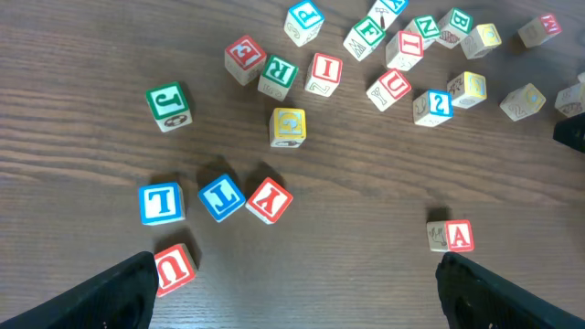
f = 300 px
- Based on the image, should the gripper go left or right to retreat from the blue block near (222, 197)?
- right
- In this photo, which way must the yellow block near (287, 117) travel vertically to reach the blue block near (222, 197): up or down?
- down
